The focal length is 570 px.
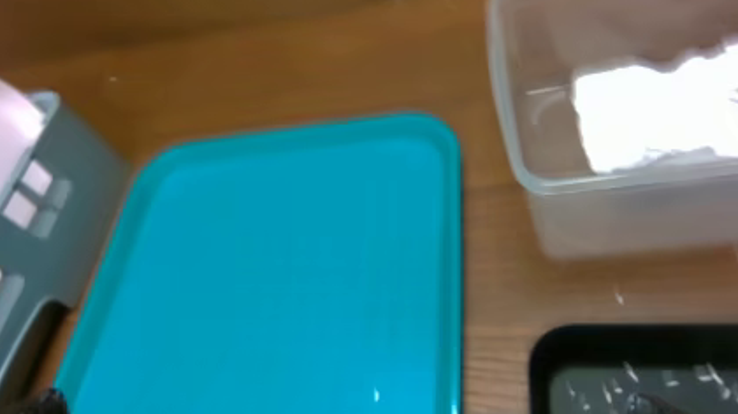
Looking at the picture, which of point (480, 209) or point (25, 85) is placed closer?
point (480, 209)

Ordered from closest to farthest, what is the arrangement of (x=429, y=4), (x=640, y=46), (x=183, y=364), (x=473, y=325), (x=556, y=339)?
(x=556, y=339) < (x=473, y=325) < (x=183, y=364) < (x=640, y=46) < (x=429, y=4)

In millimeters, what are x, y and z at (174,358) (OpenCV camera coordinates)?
(-146, 114, 421)

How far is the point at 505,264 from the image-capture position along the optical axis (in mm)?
395

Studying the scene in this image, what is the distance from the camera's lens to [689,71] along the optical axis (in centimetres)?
41.3

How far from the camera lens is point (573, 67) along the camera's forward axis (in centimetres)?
46.6

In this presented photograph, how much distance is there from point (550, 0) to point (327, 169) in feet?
0.71

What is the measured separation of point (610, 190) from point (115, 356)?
375 mm

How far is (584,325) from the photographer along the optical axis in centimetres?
31.1

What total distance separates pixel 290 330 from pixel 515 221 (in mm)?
179

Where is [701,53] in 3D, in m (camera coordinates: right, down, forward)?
(0.254, -0.117, 0.446)

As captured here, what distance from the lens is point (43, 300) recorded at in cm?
45.0

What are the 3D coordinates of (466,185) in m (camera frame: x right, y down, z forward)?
(0.074, -0.017, 0.442)

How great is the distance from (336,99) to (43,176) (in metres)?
0.27

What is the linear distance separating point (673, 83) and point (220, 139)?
37.5cm

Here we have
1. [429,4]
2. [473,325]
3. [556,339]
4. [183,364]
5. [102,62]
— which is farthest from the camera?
[102,62]

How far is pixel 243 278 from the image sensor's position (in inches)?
17.61

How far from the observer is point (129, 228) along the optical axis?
19.89 inches

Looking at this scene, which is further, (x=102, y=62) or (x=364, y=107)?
(x=102, y=62)

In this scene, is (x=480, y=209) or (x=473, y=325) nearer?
(x=473, y=325)

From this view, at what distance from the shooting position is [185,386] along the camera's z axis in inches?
15.91

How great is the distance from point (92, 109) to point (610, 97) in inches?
21.83

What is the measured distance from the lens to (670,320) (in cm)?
34.5
